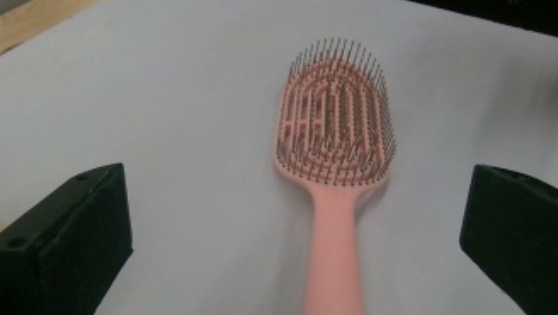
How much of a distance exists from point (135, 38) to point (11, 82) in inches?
4.18

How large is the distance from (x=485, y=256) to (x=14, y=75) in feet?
1.119

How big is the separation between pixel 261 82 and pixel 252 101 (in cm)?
2.2

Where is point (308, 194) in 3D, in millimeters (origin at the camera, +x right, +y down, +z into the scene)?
(18, 23, 224)

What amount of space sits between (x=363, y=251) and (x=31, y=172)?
0.209 metres

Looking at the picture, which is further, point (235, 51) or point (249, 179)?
point (235, 51)

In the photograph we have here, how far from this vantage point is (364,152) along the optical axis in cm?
22.4

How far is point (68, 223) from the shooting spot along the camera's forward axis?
67mm

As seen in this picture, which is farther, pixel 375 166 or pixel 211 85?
pixel 211 85

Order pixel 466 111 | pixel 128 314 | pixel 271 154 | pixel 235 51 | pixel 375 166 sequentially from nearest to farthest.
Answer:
pixel 128 314 < pixel 375 166 < pixel 271 154 < pixel 466 111 < pixel 235 51

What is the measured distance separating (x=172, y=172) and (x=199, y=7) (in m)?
0.204

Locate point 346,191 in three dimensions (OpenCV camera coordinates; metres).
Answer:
(0.036, 0.019, 0.202)

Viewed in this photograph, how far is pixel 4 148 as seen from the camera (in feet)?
0.778

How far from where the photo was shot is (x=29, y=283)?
0.058m

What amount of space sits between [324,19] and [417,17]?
8.9 cm

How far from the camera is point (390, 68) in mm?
309

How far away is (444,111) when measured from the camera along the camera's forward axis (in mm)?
279

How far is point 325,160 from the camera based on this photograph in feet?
0.712

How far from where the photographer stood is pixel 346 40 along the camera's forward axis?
0.324 m

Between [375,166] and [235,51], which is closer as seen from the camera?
[375,166]

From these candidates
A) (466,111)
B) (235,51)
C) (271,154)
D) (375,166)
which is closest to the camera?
(375,166)

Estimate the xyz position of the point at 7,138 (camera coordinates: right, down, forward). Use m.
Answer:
(-0.187, -0.013, 0.243)

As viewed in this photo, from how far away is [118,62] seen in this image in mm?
302
